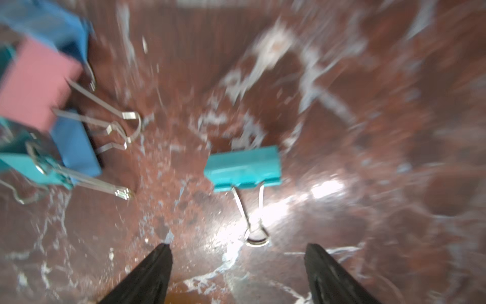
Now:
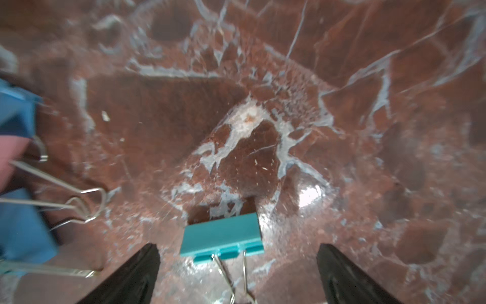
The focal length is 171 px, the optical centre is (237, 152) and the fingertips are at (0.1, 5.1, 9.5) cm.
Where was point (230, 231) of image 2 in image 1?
[249, 163]
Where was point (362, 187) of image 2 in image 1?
[388, 124]
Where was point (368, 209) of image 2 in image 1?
[394, 150]
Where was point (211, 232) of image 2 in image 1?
[232, 162]
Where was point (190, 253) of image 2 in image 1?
[212, 180]
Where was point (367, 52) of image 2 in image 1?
out of view
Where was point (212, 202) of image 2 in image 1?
[235, 132]
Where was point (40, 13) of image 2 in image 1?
out of view
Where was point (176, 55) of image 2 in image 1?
out of view
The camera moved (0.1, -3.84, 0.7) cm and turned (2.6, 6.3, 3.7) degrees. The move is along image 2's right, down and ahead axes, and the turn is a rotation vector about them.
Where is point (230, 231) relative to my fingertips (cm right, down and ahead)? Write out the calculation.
Same point in image 1: (249, 163)
Lens distortion: small
Corrected for the turn = (249, 163) rotated by (-2.6, -6.3, -3.7) degrees = (231, 171)
Disparity in y = 171 - 231 = -60 px
Pixels from centre = 171 - 152 = 19 px
Depth = (focal length * move down - pixels from centre * move ahead) / disparity = (171 * (-3.84) - 19 * 0.7) / (-60) = (-656.64 - 13.3) / (-60) = -669.94 / (-60) = 11.2 cm
Right of the camera ≈ -0.5 cm
Down from the camera ≈ 4.8 cm
Offset = (right, down, depth) - fingertips = (-0.5, 4.8, 11.2) - (0.1, 5.1, 9.5) = (-0.6, -0.3, 1.7) cm
Between the fingers? no
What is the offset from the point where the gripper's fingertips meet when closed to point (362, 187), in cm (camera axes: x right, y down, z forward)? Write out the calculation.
Same point in image 1: (388, 124)
Lens distortion: small
Corrected for the turn = (388, 124) rotated by (-2.6, -6.3, -3.7) degrees = (355, 126)
Disparity in y = 126 - 187 = -61 px
Pixels from centre = 126 - 152 = -26 px
Depth = (focal length * move down - pixels from centre * move ahead) / disparity = (171 * (-3.84) - (-26) * 0.7) / (-61) = (-656.64 - (-18.2)) / (-61) = -638.44 / (-61) = 10.5 cm
Right of the camera ≈ 7.7 cm
Down from the camera ≈ 2.0 cm
Offset = (right, down, depth) - fingertips = (7.7, 2.0, 10.5) - (0.1, 5.1, 9.5) = (7.6, -3.1, 1.0) cm
Between the fingers? no
